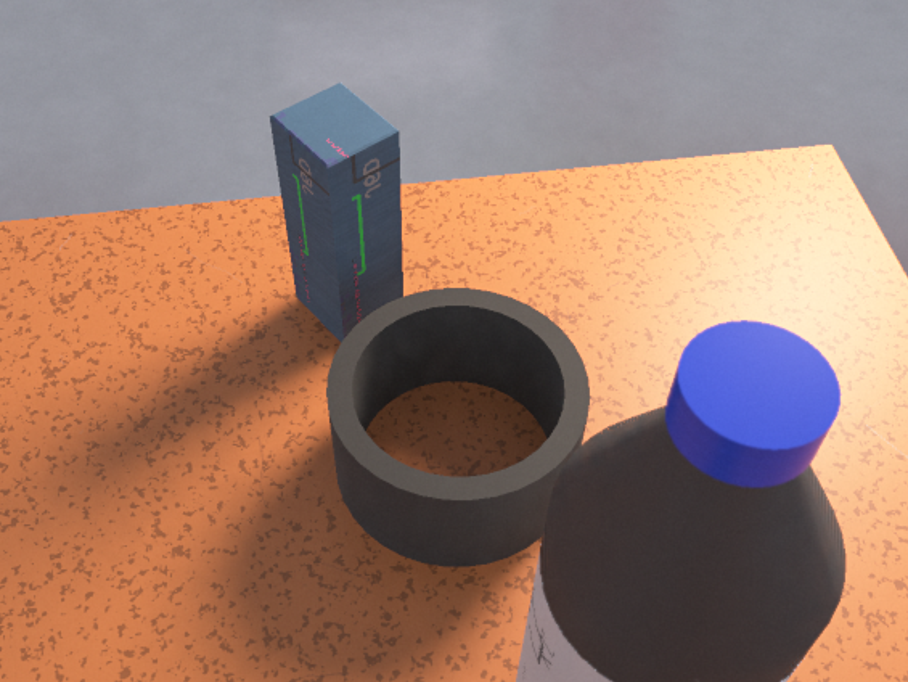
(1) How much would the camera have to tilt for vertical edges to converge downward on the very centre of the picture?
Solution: 39 degrees.
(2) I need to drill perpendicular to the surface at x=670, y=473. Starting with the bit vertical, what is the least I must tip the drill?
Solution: 61 degrees.
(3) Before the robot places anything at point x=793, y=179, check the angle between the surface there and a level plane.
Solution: 0 degrees.
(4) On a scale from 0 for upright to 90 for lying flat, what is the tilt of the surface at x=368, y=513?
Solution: 0 degrees.
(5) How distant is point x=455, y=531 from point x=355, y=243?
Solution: 12 centimeters.
